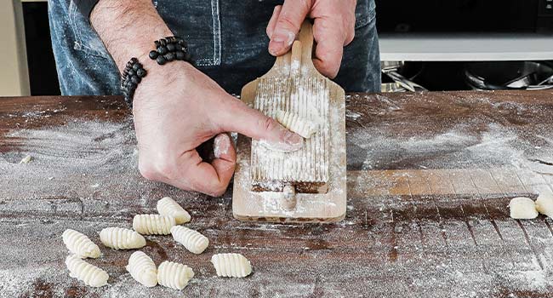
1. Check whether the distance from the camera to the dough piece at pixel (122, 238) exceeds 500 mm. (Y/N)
Y
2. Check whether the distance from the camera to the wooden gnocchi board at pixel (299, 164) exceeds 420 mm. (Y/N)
Y
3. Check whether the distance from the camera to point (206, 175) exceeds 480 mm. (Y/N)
Y
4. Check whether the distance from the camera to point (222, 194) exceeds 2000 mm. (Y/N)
N
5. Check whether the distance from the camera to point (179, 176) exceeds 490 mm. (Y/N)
Y
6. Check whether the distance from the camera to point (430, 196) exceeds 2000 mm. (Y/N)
N
